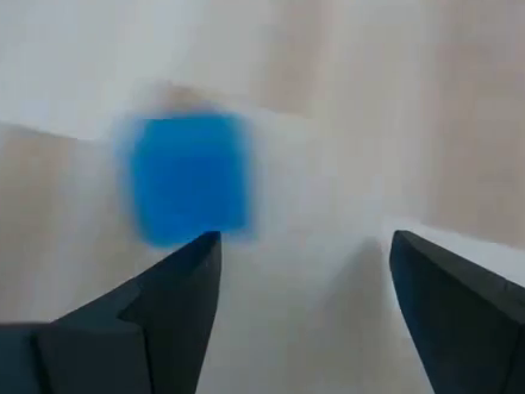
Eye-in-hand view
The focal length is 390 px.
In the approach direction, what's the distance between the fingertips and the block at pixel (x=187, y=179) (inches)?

Approx. 0.5 inches.

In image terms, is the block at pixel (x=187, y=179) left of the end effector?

Yes

